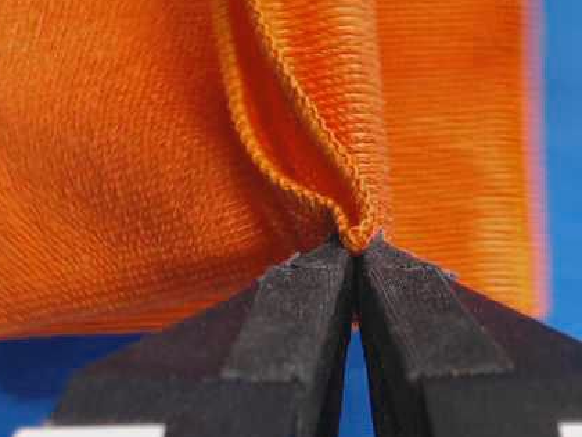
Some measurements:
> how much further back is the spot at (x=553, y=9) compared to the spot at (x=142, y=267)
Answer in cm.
4.5cm.
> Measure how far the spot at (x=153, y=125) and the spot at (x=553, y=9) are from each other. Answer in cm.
11.0cm.
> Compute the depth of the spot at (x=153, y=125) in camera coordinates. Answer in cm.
18.3cm.
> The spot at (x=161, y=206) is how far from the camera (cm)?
17.9cm.
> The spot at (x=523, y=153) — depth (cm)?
19.6cm.
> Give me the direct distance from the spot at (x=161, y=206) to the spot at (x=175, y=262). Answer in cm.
1.2cm.
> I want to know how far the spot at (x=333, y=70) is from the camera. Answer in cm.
17.5cm.
